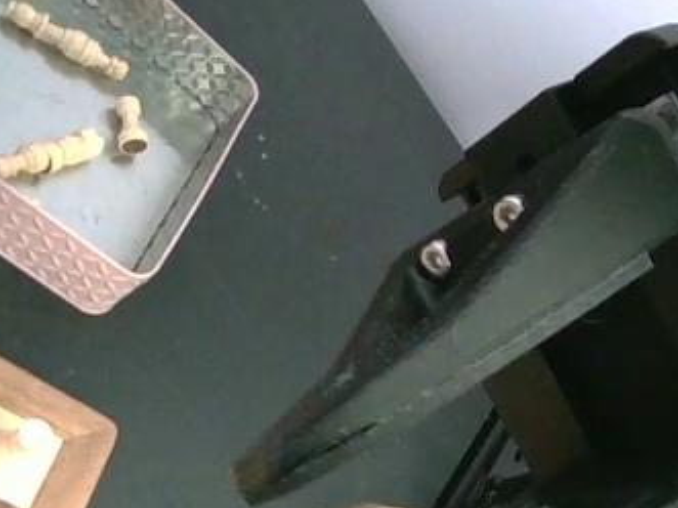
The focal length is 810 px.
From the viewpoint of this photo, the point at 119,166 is 18.3 in away.
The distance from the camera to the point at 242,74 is 19.6 in.
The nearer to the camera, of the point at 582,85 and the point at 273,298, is the point at 582,85.
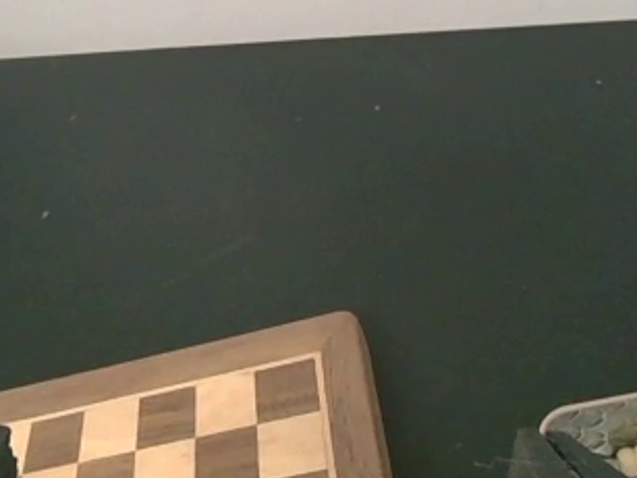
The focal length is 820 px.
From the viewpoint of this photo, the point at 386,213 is 19.1 in away.
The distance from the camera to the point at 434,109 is 21.3 in.
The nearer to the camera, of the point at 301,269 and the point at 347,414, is the point at 347,414.
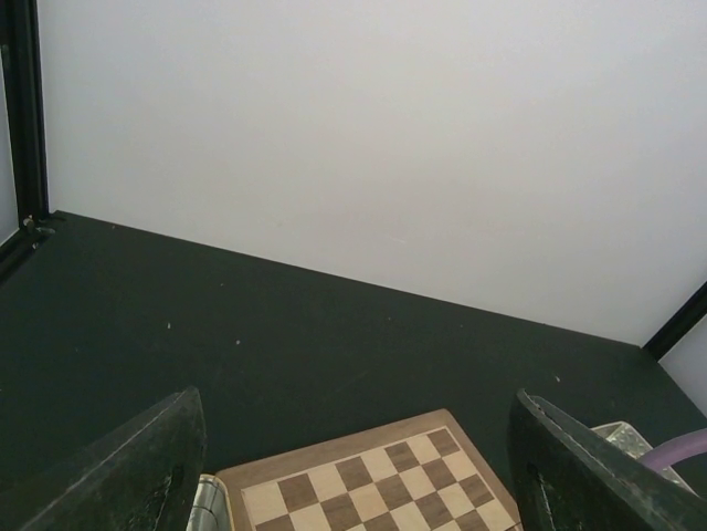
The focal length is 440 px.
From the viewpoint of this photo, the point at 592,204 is 28.8 in away.
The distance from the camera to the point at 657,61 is 23.7 in.
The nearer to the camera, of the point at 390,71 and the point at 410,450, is the point at 410,450.
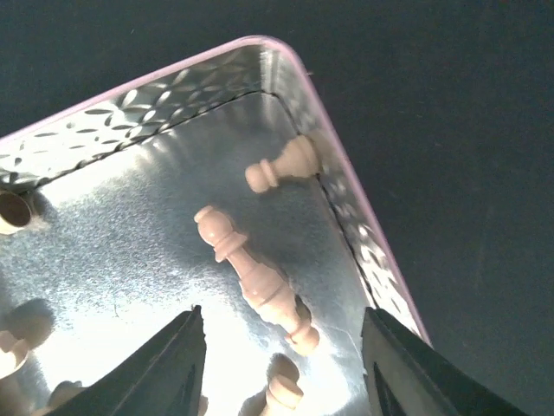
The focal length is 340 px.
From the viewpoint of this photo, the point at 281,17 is 5.8 in away.
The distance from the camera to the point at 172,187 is 5.5 in.
